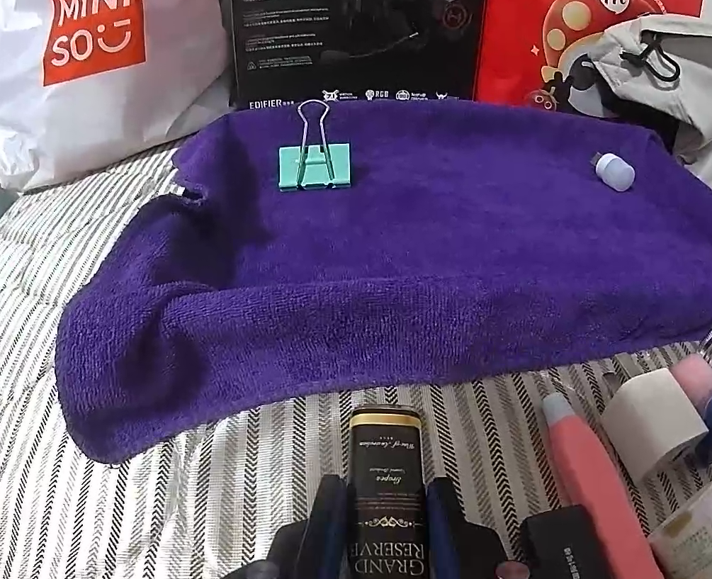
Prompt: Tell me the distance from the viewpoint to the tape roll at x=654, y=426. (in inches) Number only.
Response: 4.2

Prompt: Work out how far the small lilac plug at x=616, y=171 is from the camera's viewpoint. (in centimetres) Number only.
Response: 26.1

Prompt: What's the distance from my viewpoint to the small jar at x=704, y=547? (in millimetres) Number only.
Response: 74

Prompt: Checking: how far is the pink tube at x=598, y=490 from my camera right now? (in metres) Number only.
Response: 0.103

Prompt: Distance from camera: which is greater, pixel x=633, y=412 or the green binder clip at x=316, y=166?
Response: green binder clip at x=316, y=166

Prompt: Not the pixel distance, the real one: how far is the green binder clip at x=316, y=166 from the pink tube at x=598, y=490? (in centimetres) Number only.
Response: 21.6

